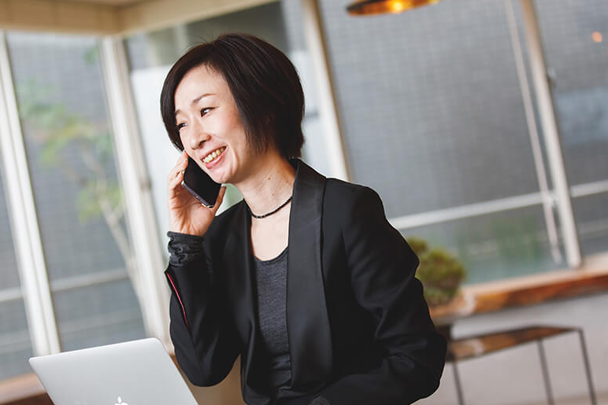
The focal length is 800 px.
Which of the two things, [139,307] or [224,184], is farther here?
[139,307]

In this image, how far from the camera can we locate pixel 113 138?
15.1 ft

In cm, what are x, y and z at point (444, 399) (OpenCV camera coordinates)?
(71, 100, 403)

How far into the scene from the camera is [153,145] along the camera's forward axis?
4615 millimetres

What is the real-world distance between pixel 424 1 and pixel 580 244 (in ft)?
5.80

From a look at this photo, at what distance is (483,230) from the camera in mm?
4233

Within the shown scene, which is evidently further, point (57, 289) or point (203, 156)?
point (57, 289)

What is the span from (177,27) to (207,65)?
3244 mm

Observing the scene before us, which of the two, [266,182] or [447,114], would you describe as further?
[447,114]

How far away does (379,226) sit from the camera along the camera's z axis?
4.41 feet

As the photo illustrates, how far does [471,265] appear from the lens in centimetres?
426

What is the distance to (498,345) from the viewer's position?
315 centimetres

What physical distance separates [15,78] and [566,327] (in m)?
2.94

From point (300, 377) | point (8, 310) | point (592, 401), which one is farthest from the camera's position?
point (8, 310)

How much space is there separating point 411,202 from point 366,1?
60.1 inches

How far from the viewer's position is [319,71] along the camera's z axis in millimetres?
4337

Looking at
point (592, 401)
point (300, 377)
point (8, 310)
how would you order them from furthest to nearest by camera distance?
1. point (8, 310)
2. point (592, 401)
3. point (300, 377)

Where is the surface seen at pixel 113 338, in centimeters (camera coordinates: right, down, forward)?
(-106, 76, 440)

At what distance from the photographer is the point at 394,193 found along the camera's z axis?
170 inches

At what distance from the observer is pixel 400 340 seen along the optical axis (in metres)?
1.33

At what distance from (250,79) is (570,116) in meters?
3.17

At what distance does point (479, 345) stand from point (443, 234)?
1.13 metres

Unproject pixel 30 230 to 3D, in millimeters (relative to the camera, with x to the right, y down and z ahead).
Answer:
(-1399, 145, 4051)
